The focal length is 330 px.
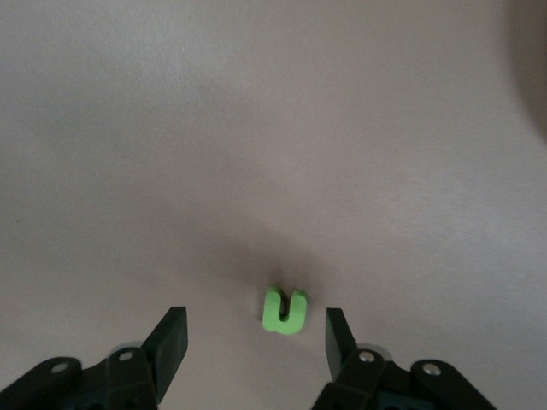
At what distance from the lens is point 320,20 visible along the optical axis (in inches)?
6.68

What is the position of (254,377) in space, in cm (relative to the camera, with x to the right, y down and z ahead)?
(-1.3, 10.1, 19.8)

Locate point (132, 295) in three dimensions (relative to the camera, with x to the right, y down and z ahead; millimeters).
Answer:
(-87, 53, 198)

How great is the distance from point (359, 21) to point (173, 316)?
16.9cm

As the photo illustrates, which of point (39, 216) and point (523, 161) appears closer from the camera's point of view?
point (523, 161)

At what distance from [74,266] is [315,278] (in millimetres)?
145

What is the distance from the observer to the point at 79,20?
0.180 m

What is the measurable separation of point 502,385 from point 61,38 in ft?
1.032

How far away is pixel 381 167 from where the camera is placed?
17.7 cm

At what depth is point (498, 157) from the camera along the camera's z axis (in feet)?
0.562

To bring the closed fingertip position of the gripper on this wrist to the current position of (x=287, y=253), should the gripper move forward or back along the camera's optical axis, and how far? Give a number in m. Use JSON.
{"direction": "forward", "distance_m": 0.023}

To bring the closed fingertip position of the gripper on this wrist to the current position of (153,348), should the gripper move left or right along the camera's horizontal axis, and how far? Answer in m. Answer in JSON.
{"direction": "left", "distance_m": 0.034}

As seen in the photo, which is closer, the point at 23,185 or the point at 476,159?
the point at 476,159

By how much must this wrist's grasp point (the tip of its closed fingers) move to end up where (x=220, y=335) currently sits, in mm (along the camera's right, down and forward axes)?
(-23, 13, 32)

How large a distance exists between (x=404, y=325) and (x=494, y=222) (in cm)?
7.4

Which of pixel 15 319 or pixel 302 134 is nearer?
pixel 302 134

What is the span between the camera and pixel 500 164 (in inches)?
6.76

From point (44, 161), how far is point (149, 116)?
0.070 meters

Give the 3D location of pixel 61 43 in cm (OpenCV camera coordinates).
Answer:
(-11.9, -9.2, 18.2)

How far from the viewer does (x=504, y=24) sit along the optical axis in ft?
0.535

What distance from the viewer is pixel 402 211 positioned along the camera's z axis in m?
0.179

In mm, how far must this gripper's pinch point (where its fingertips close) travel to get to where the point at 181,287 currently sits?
57

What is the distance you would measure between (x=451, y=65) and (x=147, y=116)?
163 millimetres

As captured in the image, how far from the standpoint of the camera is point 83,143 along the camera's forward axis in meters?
0.188

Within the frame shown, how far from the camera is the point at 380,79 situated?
0.171m
